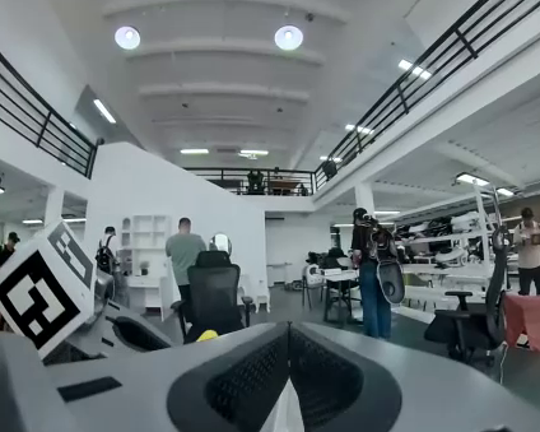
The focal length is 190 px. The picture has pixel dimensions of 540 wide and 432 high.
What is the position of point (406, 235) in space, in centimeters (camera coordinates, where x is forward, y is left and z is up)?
(237.1, -198.1, -25.4)

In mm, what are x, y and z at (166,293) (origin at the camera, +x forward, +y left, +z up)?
(3049, 1843, -1318)

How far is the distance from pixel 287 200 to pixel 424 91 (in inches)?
159.09

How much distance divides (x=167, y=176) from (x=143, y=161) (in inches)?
26.81

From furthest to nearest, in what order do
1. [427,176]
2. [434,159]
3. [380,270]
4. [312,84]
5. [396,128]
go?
1. [312,84]
2. [427,176]
3. [434,159]
4. [396,128]
5. [380,270]

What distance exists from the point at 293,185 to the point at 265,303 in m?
3.518

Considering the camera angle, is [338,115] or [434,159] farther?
[338,115]

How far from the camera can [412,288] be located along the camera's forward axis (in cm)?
254.5

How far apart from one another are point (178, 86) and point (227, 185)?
328.6 centimetres

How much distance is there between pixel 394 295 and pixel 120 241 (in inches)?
173.94

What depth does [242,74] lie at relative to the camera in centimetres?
470.8

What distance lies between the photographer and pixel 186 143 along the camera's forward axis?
24.107ft

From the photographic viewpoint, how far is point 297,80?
4885 millimetres

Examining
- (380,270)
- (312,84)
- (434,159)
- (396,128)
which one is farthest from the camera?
(312,84)

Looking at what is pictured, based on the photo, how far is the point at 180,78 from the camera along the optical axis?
4644 mm

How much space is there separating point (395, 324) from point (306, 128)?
6077 mm

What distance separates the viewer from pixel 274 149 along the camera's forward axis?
793.0 centimetres

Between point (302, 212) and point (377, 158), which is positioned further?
point (302, 212)

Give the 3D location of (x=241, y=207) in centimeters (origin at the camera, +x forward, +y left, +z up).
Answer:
(383.4, 57.1, 18.0)

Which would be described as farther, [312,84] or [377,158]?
[312,84]

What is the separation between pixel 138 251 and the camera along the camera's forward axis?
10.895ft

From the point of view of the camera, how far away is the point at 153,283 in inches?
115.24

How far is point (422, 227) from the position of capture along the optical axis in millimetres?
2104
